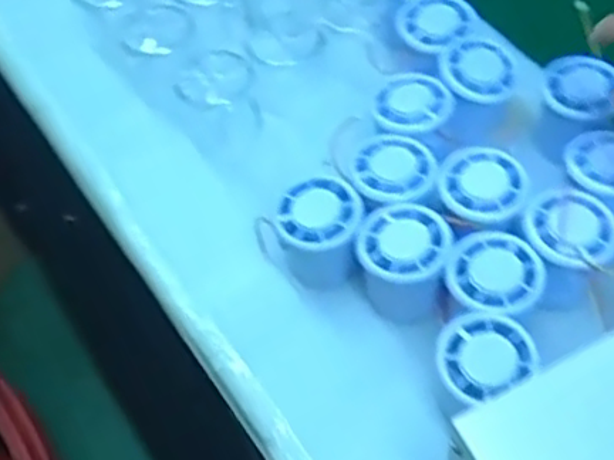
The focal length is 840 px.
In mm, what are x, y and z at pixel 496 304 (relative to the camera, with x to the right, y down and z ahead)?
(109, 43, 475)

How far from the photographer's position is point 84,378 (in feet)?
4.561

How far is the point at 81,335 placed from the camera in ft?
4.629

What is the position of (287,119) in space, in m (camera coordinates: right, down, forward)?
(-0.014, -0.083, 0.636)

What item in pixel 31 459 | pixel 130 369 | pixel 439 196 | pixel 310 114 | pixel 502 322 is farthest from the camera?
pixel 130 369

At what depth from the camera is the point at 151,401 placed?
1.331 metres

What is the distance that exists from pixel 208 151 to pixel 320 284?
0.144 meters

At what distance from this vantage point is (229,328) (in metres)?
0.555

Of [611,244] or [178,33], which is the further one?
[178,33]

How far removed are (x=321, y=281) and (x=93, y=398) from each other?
923 millimetres

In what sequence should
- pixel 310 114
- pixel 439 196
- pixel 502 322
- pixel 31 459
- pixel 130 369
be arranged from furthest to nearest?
pixel 130 369 → pixel 31 459 → pixel 310 114 → pixel 439 196 → pixel 502 322

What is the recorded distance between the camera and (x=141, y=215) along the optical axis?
2.008ft

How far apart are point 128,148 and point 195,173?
2.40 inches

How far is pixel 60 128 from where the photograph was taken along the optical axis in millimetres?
661

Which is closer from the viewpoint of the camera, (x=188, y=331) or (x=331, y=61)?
(x=188, y=331)

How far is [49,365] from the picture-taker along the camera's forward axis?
1.393 meters

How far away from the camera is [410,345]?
0.525m

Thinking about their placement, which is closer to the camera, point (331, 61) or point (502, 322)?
point (502, 322)

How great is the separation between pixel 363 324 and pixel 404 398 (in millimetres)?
55

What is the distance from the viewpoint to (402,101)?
56.6 cm

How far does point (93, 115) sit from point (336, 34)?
20.0 cm

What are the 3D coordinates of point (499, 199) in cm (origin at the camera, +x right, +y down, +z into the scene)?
(11.9, -1.9, 51.4)

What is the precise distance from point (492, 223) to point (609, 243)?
2.74 inches
